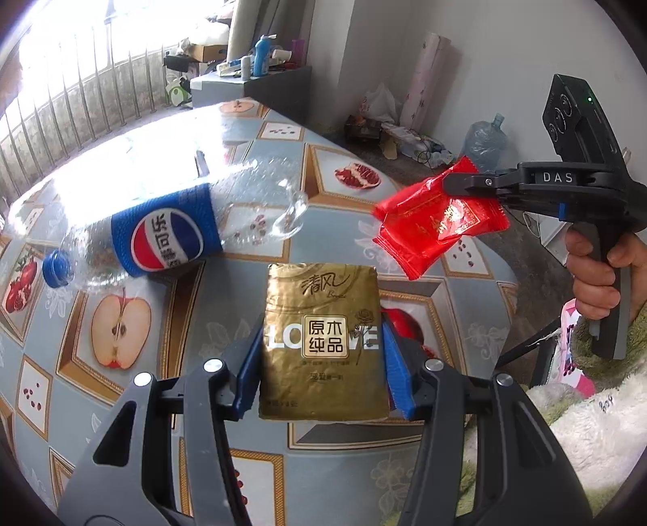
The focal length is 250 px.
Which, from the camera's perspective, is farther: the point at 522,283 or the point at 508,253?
the point at 508,253

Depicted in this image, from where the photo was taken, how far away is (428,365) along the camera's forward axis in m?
0.074

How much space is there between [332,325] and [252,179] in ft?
0.380

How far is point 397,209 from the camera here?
0.177m

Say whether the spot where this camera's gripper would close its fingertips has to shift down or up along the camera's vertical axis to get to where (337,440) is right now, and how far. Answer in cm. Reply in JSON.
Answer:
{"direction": "down", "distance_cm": 7.9}

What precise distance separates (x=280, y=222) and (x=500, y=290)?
0.236 m

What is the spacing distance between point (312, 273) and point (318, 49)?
1.530 metres

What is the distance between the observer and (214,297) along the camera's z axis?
172 mm

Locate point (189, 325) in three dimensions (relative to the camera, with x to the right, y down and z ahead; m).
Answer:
(-0.098, 0.049, 0.155)

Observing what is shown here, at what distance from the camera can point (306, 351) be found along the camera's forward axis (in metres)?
0.095

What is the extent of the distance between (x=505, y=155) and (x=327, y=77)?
1.223 metres

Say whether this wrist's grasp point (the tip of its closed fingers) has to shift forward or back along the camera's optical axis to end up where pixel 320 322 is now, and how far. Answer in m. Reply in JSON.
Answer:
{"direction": "back", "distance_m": 0.028}

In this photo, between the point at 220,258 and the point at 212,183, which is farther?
the point at 220,258

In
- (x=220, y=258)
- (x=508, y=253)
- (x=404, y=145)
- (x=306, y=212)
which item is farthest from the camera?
(x=404, y=145)

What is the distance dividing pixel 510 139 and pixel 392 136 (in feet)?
2.666

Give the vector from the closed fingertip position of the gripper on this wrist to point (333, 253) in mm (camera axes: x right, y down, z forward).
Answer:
(7, -38, 82)

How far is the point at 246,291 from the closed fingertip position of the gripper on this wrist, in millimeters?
77

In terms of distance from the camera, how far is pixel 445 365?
0.242 feet

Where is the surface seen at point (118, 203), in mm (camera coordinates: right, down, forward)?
(-244, -64, 214)

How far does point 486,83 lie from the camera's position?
1.011 m

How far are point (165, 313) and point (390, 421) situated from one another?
0.583ft

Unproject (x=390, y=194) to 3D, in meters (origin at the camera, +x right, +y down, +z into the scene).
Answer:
(0.077, -0.074, 0.278)

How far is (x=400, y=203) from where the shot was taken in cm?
17.7

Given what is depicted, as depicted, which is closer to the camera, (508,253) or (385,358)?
(385,358)

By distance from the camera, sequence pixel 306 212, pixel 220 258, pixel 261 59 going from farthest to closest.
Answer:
pixel 261 59, pixel 306 212, pixel 220 258

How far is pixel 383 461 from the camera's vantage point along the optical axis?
116mm

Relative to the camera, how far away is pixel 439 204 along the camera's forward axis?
0.571 ft
